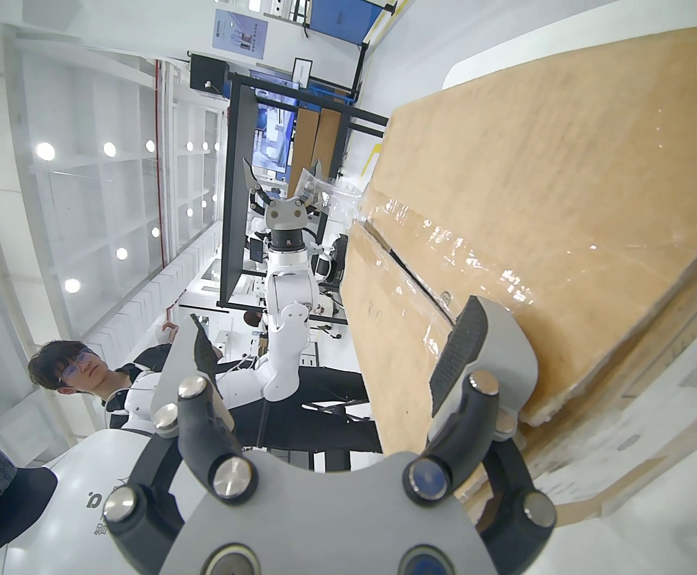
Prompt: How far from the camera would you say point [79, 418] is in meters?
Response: 3.01

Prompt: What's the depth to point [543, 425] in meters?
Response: 0.09

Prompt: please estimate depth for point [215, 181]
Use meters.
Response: 5.61

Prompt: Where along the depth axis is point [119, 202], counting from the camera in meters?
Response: 4.07

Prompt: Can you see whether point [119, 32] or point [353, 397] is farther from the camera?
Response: point [119, 32]

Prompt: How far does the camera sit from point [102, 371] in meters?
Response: 1.05

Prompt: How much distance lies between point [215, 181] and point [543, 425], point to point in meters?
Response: 6.66

